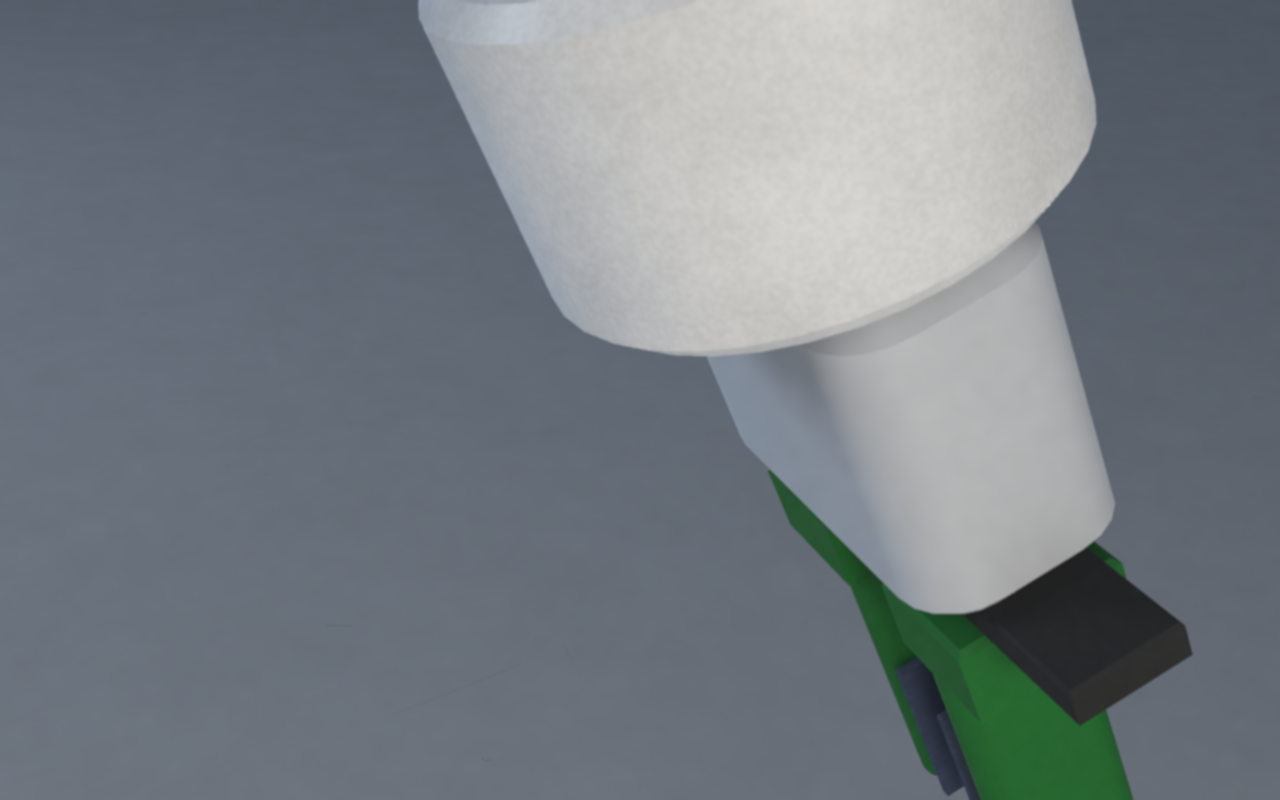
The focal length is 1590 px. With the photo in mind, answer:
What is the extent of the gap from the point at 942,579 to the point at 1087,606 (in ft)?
0.06

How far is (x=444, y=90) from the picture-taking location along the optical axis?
83.22 inches

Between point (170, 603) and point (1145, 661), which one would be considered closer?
point (1145, 661)

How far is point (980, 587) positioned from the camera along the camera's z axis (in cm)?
19.5

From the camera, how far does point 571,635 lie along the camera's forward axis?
0.82 m

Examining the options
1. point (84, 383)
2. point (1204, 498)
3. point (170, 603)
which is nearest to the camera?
point (170, 603)

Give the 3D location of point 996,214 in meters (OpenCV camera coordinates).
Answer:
(0.038, -0.020, 0.171)

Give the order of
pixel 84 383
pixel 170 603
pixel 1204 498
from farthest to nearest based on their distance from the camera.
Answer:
pixel 84 383, pixel 1204 498, pixel 170 603

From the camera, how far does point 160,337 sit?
1.22 metres

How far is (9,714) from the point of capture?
2.455ft

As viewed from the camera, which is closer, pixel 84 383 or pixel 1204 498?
pixel 1204 498

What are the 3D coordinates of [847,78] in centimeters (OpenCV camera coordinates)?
(2.1, -3.2, 15.7)

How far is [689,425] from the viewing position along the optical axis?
1.08 metres

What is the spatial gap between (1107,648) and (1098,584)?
1.1cm

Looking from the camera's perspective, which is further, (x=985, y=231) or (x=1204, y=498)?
(x=1204, y=498)

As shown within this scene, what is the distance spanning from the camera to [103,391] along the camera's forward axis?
3.679ft

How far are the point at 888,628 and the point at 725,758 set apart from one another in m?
0.49

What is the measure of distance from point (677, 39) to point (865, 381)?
0.05m

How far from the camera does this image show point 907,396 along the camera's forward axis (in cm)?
17.9

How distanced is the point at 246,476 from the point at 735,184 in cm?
87.3

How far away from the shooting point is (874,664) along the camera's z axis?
0.80 meters

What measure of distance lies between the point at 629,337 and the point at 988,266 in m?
0.04

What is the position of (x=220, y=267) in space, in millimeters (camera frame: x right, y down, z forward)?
(-368, -116, 1390)
